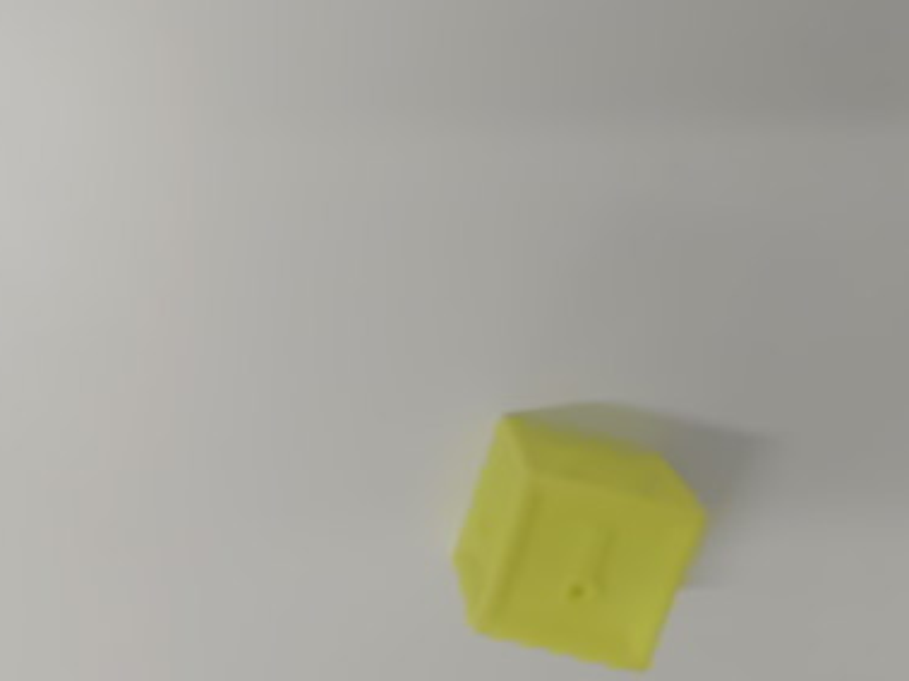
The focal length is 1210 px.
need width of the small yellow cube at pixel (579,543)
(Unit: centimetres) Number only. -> 6.7
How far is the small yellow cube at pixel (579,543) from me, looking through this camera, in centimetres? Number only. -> 35.2
